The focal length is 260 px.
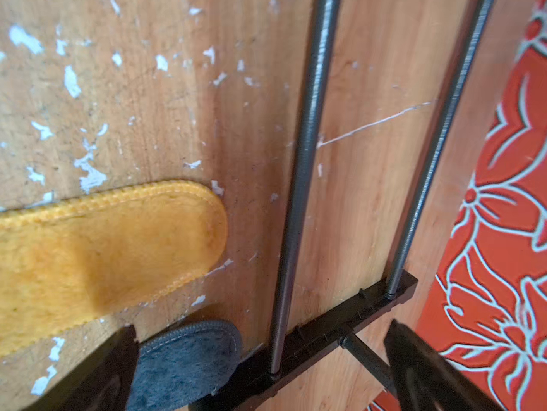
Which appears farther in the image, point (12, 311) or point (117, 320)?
point (117, 320)

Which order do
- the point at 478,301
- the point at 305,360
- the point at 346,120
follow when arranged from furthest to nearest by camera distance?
the point at 478,301 > the point at 305,360 > the point at 346,120

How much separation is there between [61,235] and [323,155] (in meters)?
0.158

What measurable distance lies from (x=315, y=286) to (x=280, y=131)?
15.2 centimetres

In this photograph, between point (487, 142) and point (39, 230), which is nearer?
point (39, 230)

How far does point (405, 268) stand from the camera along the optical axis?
39.6 cm

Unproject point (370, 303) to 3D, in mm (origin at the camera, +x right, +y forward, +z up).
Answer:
(111, 312, -105)

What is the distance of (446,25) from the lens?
0.226m

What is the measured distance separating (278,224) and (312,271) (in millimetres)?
74

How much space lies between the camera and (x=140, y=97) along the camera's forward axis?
0.106 m

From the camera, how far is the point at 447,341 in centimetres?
56.0

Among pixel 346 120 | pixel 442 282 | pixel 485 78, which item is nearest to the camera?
pixel 346 120

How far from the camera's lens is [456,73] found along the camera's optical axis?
0.243 m

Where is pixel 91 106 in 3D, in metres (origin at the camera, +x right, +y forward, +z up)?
(-0.072, 0.097, 0.037)

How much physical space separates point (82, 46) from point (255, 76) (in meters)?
0.076

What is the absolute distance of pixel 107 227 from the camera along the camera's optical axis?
115 millimetres

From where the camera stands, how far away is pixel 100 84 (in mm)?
96

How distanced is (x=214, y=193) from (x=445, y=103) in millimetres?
244

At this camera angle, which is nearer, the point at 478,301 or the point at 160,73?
the point at 160,73

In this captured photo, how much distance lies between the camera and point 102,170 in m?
0.109

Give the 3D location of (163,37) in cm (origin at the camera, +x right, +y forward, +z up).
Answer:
(-4.6, 10.3, 6.5)

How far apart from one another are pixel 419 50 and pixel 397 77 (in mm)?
31

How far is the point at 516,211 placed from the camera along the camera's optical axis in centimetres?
42.4
